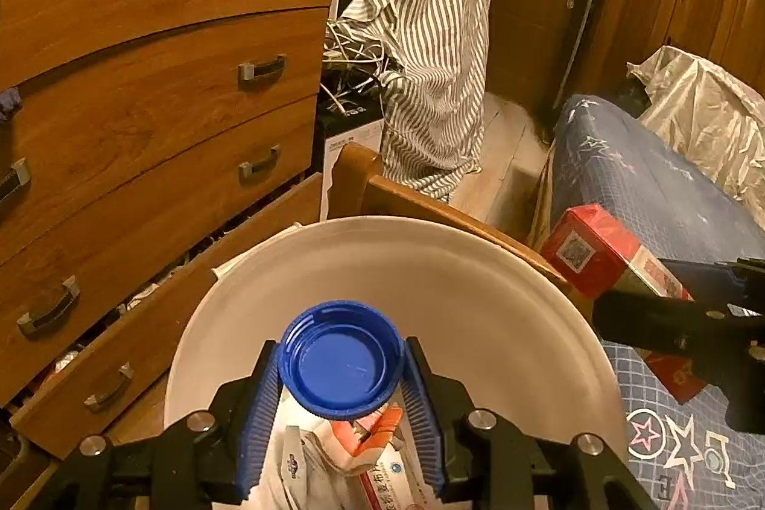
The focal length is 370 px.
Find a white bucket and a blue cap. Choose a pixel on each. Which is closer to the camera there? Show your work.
White bucket: pixel (491, 325), depth ≈ 24.1 cm
Blue cap: pixel (340, 355), depth ≈ 11.4 cm
Comparison: 11.4 < 24.1
Closer: blue cap
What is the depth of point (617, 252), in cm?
9.7
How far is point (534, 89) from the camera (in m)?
1.978
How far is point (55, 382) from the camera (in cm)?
37.9
